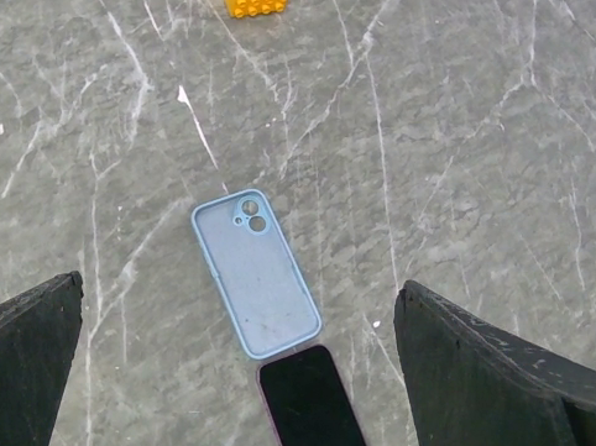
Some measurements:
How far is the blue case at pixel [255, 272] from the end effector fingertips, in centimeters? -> 34.6 cm
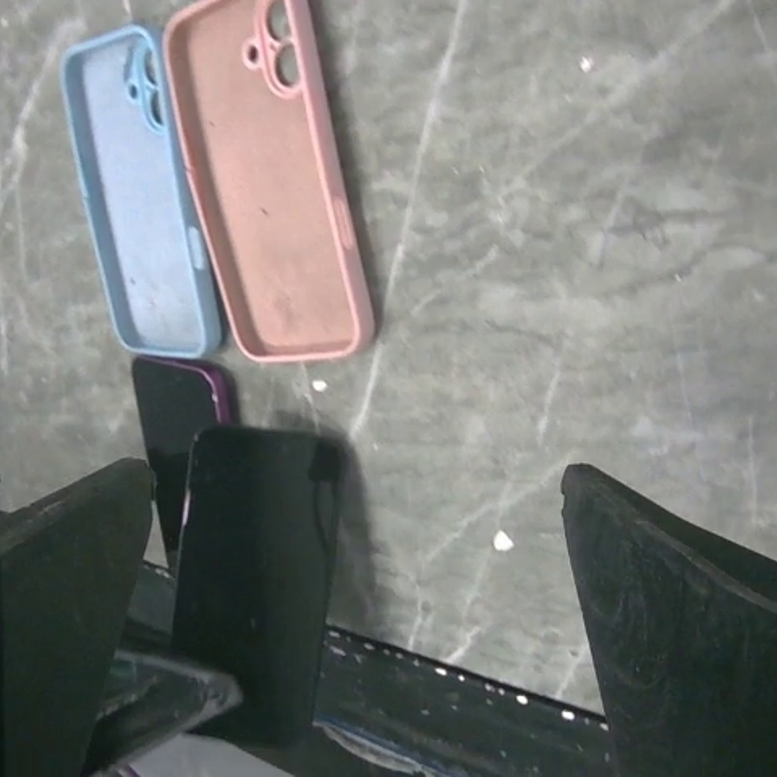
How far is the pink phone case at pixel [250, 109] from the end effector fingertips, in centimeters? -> 20.4 cm
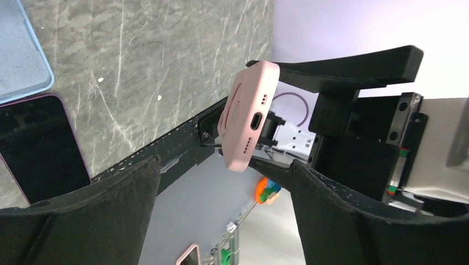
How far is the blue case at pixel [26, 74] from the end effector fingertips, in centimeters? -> 24.6 cm
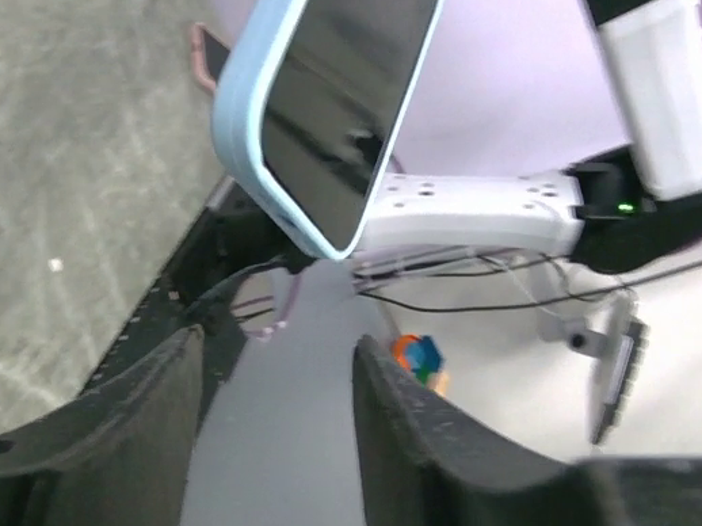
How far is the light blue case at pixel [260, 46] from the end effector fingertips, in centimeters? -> 7.1 cm
